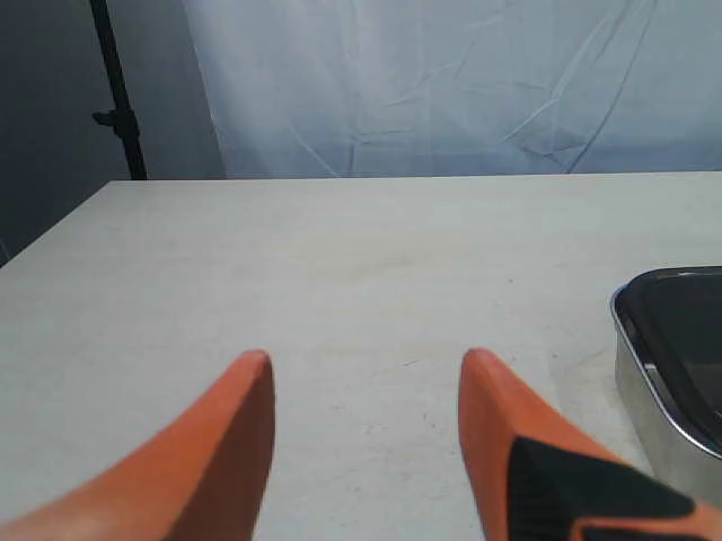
Q: how far till the fingertips are even with the lunch box near (666, 416)
Tell me briefly.
A: 118 mm more.
Q: Gripper vs the lunch box near (666, 416) in the camera picture: move up or move down to point straight at it? Tell me briefly.
A: Down from the camera's view.
Q: The lunch box near (666, 416), left or right of the fingertips, and how much? Tell me briefly.
A: Just about 142 mm right.
